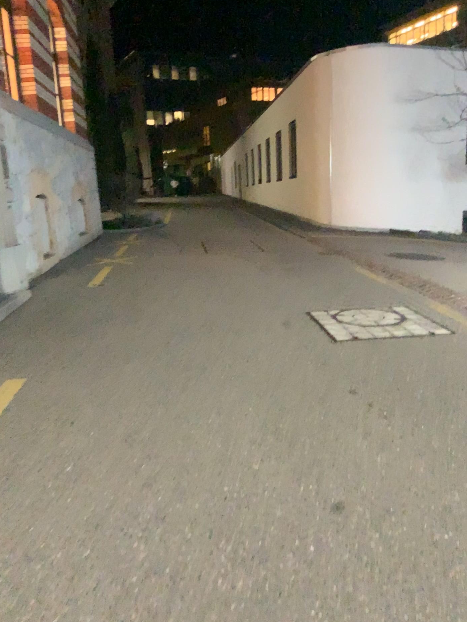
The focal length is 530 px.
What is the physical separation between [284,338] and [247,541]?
9.07 feet

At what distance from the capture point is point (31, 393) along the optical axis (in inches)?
147

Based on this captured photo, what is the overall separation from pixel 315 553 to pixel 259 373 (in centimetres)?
199

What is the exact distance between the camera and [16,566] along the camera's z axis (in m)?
2.06

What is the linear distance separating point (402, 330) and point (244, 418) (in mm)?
2093

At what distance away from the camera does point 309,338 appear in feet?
15.7

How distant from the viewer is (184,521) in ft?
7.51

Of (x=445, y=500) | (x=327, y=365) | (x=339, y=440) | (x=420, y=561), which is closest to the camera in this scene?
(x=420, y=561)

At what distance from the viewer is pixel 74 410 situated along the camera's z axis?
3.43 meters

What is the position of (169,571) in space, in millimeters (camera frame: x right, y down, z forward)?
(-238, 967, 1992)

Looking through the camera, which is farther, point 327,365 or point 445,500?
point 327,365

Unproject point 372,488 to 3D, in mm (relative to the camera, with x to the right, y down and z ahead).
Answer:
(650, 832, 2508)

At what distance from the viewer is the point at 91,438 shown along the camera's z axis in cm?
305

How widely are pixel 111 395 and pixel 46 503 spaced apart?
4.13 ft

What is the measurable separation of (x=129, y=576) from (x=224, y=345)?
2789mm

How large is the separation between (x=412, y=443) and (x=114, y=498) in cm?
159

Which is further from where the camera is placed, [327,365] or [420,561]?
[327,365]

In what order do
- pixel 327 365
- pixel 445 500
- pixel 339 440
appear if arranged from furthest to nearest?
pixel 327 365 → pixel 339 440 → pixel 445 500

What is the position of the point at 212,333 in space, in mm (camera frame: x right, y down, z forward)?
(-200, 210, 4986)

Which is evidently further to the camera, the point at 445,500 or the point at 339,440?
the point at 339,440

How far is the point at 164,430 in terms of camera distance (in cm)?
312

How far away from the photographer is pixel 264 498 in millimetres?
2436

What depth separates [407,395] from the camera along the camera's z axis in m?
3.53
